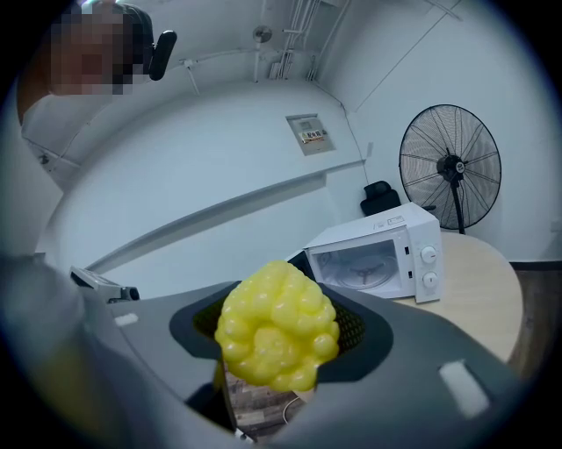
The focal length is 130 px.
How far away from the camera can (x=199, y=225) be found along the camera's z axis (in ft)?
3.904

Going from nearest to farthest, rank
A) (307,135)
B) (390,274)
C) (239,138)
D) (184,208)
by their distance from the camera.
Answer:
(390,274)
(184,208)
(239,138)
(307,135)

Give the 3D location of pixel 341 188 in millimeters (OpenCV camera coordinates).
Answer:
(683, -366, 1412)

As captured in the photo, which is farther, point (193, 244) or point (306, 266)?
point (193, 244)

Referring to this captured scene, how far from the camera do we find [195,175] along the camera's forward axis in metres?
1.082

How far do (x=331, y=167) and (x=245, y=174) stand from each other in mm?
915

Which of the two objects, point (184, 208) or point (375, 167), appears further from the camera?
point (375, 167)

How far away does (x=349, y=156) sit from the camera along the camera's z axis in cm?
141.4

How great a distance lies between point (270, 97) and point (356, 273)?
6.478 feet

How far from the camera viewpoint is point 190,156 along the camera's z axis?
1.082m

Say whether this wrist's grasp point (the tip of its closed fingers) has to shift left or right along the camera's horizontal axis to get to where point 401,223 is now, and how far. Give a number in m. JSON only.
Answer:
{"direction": "right", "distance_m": 0.336}

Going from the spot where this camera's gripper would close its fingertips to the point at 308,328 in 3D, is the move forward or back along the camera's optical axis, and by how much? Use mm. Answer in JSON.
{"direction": "back", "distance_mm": 45}

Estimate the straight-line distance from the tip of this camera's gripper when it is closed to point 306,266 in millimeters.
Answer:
399

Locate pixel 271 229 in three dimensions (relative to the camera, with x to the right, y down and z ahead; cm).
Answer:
(-9.3, 9.1, 132.0)

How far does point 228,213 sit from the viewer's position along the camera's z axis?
1.255m

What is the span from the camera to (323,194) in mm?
1464

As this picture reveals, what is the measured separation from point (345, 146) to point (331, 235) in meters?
1.453

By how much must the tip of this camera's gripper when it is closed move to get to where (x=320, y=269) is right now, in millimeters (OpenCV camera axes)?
(176, 157, 424)

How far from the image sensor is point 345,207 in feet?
4.626

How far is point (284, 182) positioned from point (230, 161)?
566 mm

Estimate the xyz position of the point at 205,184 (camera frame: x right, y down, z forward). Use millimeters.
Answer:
(-693, -326, 1094)

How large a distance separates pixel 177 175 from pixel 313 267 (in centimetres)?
138.5

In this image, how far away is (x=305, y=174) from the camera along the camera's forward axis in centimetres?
128.2

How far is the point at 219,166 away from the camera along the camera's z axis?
113.1 cm

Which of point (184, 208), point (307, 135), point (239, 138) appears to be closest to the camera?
point (184, 208)

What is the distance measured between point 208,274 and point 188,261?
0.801 feet

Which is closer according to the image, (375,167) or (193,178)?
(193,178)
